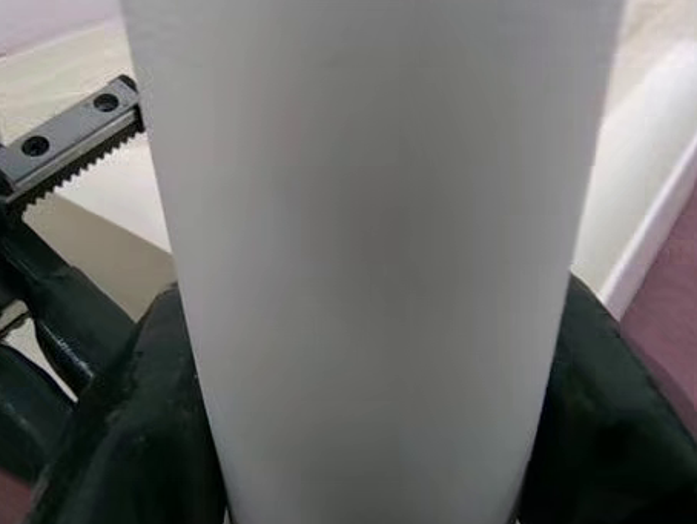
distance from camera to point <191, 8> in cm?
5.2
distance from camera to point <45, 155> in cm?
12.9
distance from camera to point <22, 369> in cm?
11.1
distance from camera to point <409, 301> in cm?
5.4
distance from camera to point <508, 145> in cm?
5.7
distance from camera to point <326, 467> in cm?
5.8
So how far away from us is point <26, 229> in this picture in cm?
12.3
